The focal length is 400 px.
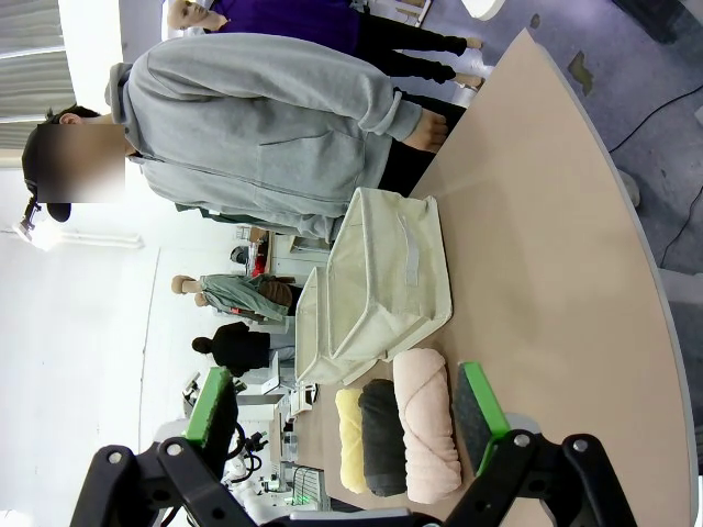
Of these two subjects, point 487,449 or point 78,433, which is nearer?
point 487,449

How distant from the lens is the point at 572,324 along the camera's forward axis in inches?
13.59

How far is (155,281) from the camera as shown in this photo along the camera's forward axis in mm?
4610

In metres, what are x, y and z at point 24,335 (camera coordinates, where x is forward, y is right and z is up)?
(3.483, -3.849, -0.747)

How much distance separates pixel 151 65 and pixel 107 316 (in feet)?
14.81

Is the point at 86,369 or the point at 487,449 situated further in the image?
the point at 86,369

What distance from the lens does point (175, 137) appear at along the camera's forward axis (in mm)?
644

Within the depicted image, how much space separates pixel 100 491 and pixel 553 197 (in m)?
0.44

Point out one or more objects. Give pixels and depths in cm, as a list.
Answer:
- baskets (379, 280): 54.2 cm

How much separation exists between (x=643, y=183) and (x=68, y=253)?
5.53 meters

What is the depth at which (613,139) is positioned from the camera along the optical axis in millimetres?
1045

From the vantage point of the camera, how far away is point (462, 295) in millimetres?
545

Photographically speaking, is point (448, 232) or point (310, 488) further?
point (310, 488)

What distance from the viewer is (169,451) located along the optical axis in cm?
8.6

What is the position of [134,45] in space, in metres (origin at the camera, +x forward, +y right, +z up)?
(2.306, -1.626, 1.683)

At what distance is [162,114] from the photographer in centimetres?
60.8

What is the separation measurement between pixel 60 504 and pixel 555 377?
4.80m

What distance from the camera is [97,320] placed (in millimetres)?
4039
